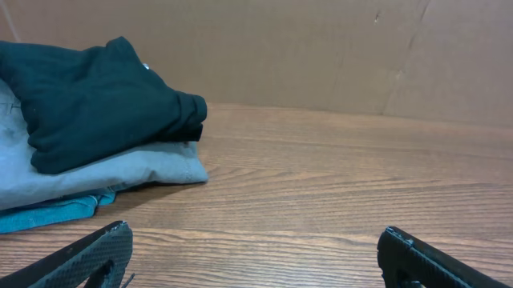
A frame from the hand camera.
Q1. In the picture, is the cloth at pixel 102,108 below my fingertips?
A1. no

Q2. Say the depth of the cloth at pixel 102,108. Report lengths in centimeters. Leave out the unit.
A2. 28.0

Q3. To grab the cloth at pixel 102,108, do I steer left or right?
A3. left

